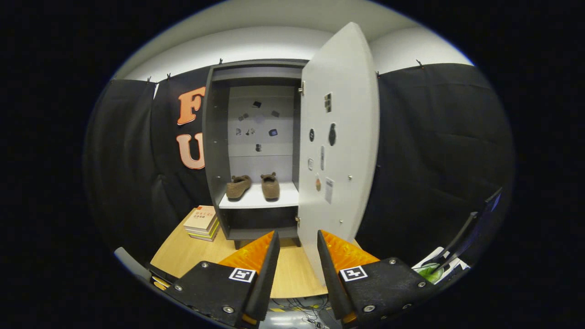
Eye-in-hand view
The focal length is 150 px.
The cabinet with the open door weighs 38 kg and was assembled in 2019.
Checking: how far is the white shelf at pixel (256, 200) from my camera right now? 588 mm
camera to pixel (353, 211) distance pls 225 mm
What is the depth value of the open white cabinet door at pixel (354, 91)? 192 mm
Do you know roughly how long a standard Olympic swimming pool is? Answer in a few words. 50 metres
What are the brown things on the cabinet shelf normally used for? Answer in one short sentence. They are worn on the feet.
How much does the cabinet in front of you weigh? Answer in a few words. 38 kg
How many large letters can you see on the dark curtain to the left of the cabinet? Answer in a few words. Two letters
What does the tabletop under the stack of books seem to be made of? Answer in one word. Wood
